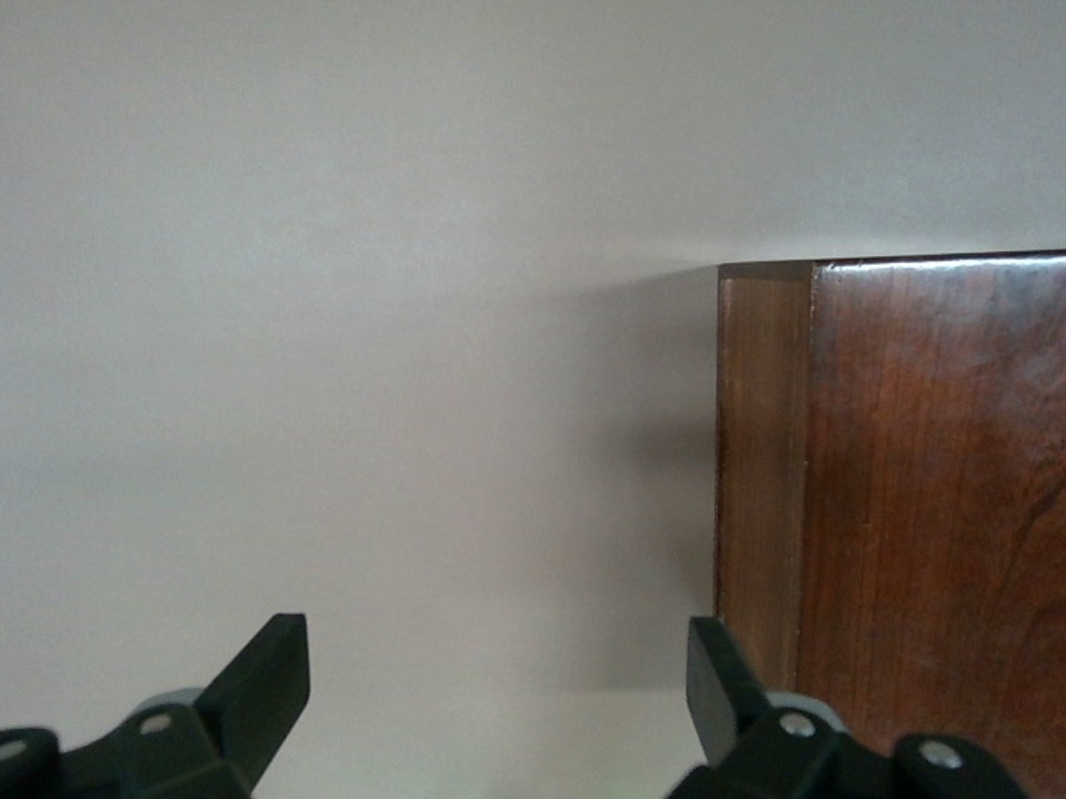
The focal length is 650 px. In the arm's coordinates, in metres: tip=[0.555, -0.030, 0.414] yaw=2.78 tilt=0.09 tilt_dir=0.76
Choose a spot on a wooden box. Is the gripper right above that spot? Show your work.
Wooden box: at (893, 387)
Going straight down, the gripper lands at: (544, 398)
Offset right in the picture ≈ 0.200 m
Offset up in the picture ≈ 0.036 m
Picture right, in the arm's axes = (cos(yaw), sin(yaw)) = (cos(2.78), sin(2.78)) = (-0.935, 0.354)
Picture up, in the arm's axes = (-sin(yaw), cos(yaw)) = (-0.354, -0.935)
Move = offset right × picture right + offset up × picture up = 0.200 × (-0.935, 0.354) + 0.036 × (-0.354, -0.935) = (-0.200, 0.037) m
Goal = tip + move = (0.555, -0.030) + (-0.200, 0.037) = (0.355, 0.007) m
Distance to move = √((-0.200)² + 0.037²) = 0.203 m
Lined up (within 0.02 m)? 0.203 ≥ 0.02, so no
